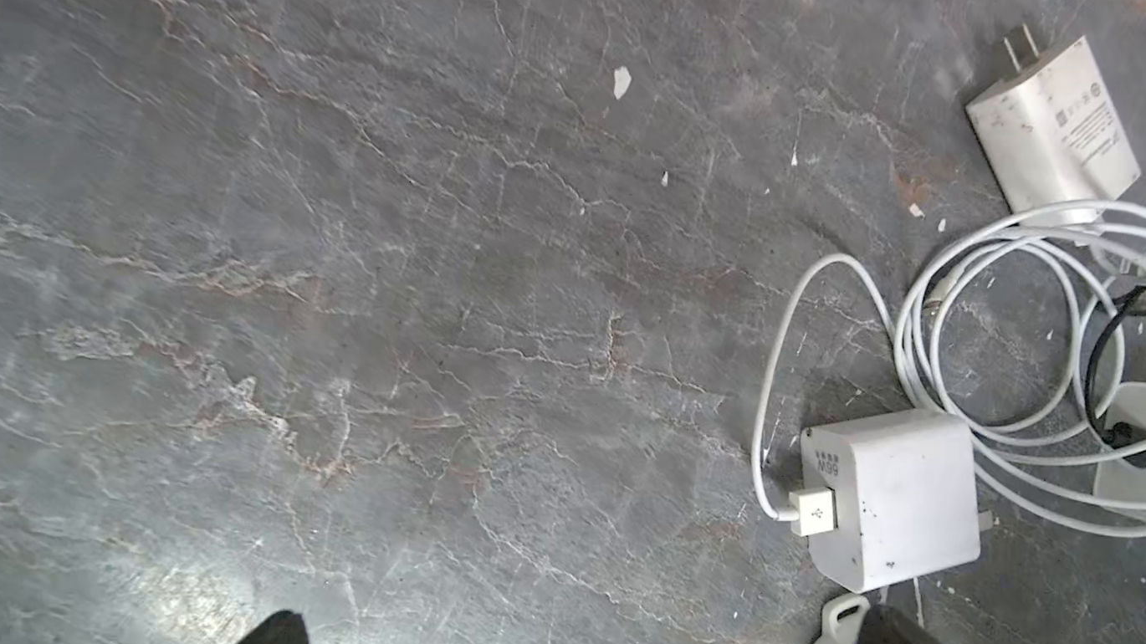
How long is the white charger plug @ 1046,118 in reality? In centimetres, please.
Approx. 7.6 centimeters
How far from the camera would you say the white charger plug @ 1046,118 is? In centimetres, please.
Approx. 21.1 centimeters
